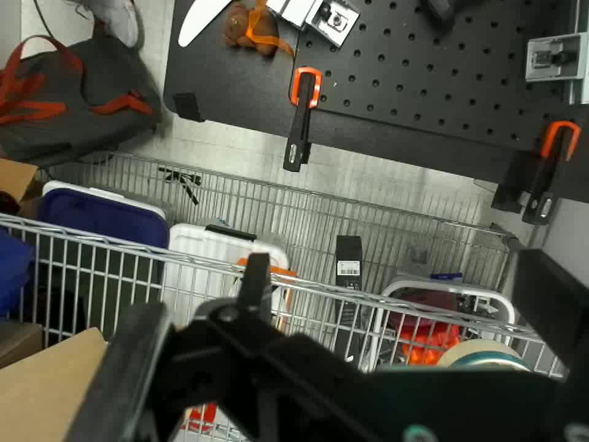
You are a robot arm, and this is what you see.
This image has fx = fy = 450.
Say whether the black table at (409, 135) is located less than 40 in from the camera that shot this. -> yep
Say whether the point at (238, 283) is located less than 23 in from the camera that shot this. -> nope
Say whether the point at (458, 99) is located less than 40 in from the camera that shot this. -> yep
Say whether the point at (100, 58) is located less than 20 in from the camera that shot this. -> nope
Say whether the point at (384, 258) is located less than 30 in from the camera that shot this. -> nope
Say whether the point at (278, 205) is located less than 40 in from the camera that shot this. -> nope
